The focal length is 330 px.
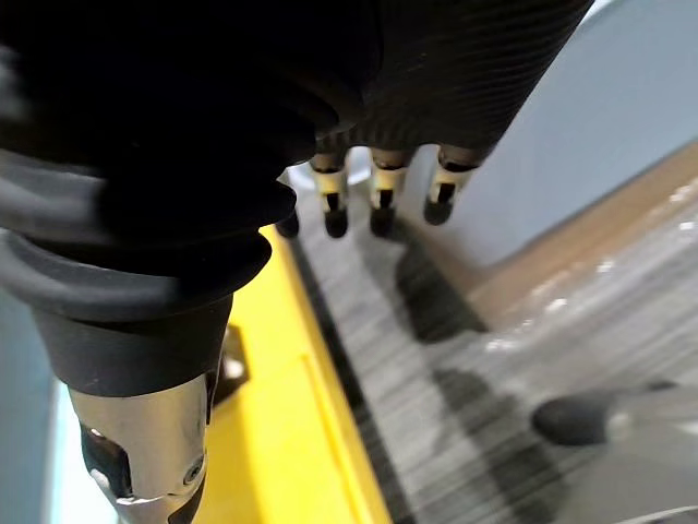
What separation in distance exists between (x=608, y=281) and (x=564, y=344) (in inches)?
4.71

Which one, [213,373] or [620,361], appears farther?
[620,361]

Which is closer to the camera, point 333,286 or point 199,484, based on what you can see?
point 199,484

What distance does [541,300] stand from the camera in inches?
21.49

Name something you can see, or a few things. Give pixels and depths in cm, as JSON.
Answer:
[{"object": "carpeted floor", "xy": [491, 360], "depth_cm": 56.9}]

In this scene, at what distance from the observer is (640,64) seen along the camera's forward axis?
215 millimetres

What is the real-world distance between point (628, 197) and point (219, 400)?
0.656 m

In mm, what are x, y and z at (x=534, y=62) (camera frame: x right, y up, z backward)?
(38, 43, -66)

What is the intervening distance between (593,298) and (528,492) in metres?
0.311

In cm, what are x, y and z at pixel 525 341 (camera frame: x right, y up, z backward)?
(30.1, -10.6, -55.2)

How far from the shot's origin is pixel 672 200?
47.5cm

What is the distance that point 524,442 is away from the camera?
51.0cm

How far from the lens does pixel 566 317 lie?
53.3cm

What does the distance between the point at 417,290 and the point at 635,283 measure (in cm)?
34.1

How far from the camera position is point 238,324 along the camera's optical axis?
24.56 inches

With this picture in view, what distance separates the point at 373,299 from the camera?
0.728m

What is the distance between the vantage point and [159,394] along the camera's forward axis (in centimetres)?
6.4

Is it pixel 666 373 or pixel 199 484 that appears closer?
pixel 199 484
